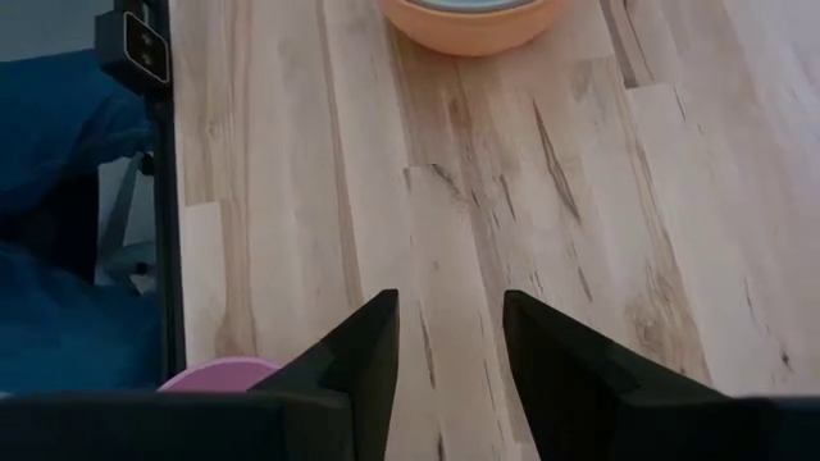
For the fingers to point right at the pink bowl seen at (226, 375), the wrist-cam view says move down.
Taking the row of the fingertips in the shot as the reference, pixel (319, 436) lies below it.
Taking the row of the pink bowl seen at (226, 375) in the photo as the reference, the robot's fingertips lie above it.
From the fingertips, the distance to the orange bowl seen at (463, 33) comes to 21.3 cm.
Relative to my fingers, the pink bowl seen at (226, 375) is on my left.
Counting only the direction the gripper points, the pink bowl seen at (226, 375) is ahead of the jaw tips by 10.0 cm.
